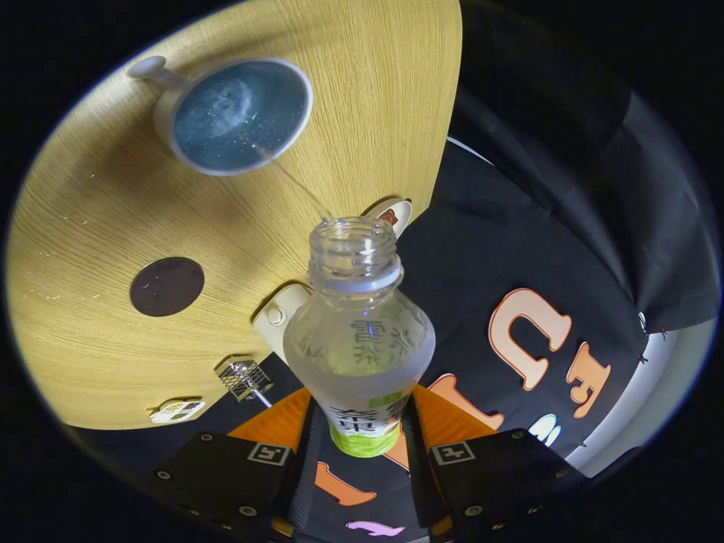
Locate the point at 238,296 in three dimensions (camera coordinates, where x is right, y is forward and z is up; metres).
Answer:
(-0.179, 0.327, -0.039)

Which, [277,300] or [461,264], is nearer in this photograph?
[277,300]

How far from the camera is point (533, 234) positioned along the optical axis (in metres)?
0.772

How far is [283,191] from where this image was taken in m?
0.235

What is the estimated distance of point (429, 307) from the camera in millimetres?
672

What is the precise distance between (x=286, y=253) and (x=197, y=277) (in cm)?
13.6

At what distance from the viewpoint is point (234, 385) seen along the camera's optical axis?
431 millimetres

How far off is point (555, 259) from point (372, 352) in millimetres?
985

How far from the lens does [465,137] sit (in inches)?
33.09

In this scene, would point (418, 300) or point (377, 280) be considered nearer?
point (377, 280)

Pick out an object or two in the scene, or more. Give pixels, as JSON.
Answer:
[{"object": "cup", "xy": [242, 115]}]

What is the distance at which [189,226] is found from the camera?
177mm

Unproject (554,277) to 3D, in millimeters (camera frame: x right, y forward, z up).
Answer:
(697, 699, -18)

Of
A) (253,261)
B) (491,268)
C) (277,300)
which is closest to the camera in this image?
(253,261)

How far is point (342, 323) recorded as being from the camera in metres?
0.078

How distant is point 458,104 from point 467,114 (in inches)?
2.30

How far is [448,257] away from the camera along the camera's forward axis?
2.419 ft

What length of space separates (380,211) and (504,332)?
0.551 m
